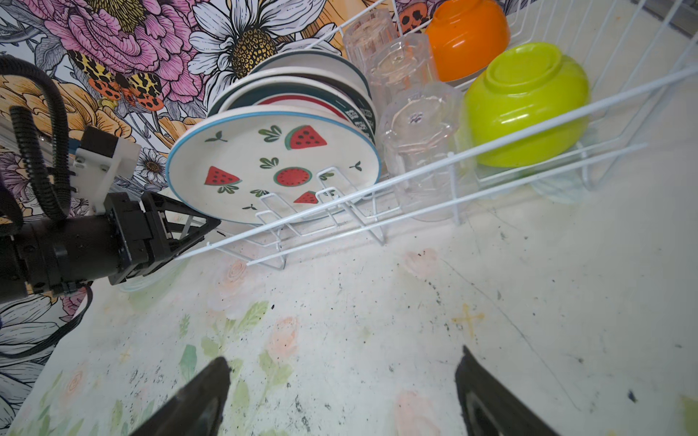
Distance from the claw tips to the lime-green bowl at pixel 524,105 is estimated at 243 mm.
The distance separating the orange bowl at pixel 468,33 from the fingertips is 377 mm.
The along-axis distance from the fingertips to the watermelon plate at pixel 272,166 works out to 185 mm.
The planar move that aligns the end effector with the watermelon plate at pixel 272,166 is 67 mm left and 31 mm up.
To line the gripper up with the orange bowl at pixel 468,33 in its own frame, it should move 159 mm right and 155 mm up.
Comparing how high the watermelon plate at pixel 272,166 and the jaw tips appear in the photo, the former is higher.
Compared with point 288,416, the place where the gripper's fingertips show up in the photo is higher.
